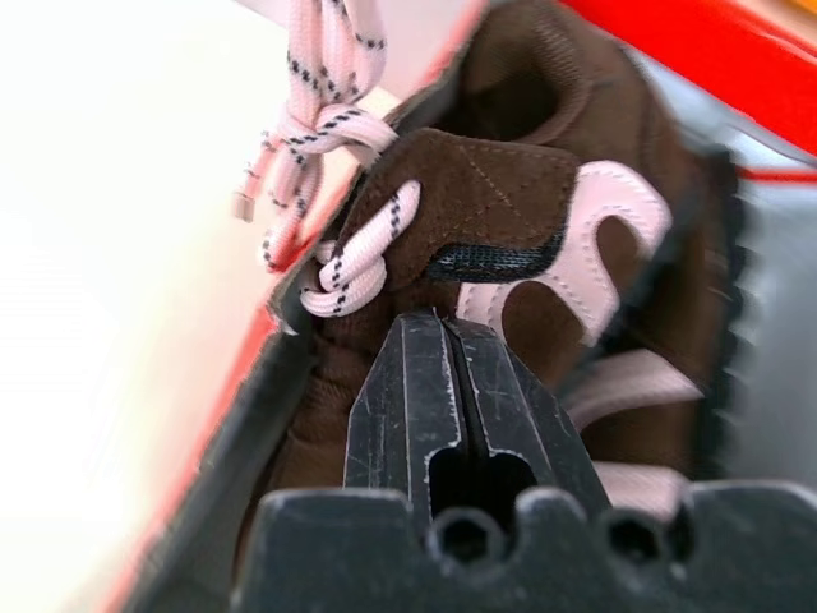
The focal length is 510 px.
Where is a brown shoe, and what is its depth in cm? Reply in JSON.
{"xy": [552, 188], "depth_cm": 9.8}
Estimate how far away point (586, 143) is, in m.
0.110
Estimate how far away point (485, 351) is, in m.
0.084
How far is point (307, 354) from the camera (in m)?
0.099
